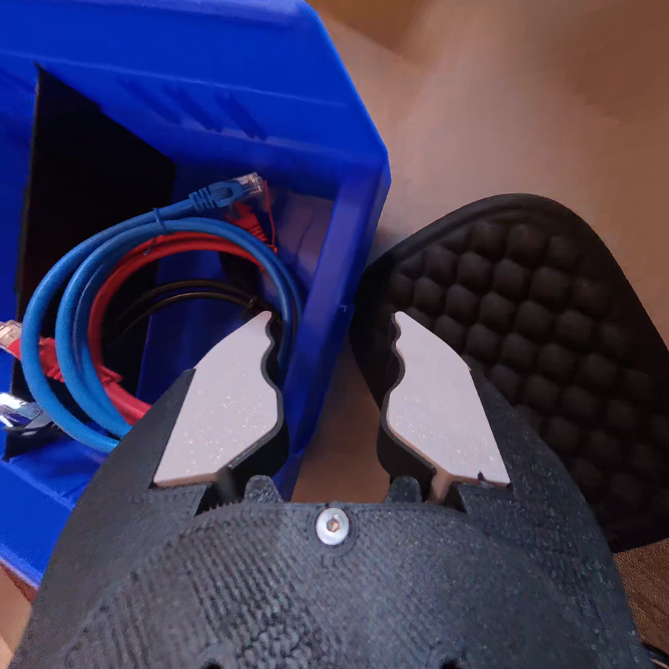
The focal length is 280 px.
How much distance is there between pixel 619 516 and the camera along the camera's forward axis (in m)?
0.129

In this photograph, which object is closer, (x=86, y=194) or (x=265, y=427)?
(x=265, y=427)

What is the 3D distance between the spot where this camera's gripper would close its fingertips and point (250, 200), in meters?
0.093

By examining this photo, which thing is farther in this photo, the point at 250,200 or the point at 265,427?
the point at 250,200

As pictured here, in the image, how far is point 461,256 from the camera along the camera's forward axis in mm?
135

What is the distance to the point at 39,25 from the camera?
94 mm

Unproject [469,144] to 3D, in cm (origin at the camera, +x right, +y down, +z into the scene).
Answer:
(7.0, -9.8, 14.5)

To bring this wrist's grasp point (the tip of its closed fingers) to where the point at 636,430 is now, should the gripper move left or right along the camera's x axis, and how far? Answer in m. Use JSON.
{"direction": "right", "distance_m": 0.133}

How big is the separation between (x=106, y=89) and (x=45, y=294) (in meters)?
0.093

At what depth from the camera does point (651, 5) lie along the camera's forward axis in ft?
0.395

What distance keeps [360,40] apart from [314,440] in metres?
0.236

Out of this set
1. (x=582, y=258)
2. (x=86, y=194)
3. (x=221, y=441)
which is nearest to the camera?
(x=221, y=441)

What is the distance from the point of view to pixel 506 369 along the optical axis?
5.32 inches

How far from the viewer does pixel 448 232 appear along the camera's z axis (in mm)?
137

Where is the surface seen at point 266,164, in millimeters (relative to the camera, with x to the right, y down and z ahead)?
(-36, -89, 147)

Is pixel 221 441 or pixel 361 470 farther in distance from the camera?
pixel 361 470

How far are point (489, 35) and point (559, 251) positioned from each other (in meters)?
0.114

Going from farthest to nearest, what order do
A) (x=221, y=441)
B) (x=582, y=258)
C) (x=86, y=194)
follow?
(x=86, y=194), (x=582, y=258), (x=221, y=441)

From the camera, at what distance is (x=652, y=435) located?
122 millimetres

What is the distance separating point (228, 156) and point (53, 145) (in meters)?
0.075

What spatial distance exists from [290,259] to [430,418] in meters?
0.134

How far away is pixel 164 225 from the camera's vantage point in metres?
0.143

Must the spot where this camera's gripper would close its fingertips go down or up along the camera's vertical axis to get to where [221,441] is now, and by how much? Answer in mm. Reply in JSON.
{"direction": "down", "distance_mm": 35}

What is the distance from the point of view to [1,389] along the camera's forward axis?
200 mm

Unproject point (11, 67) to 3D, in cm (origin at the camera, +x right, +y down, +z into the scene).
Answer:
(-14.7, -12.1, 12.7)

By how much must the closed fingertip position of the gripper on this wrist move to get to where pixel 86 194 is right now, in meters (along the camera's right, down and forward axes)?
(-0.129, -0.064, 0.002)

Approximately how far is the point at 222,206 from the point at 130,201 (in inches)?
2.31
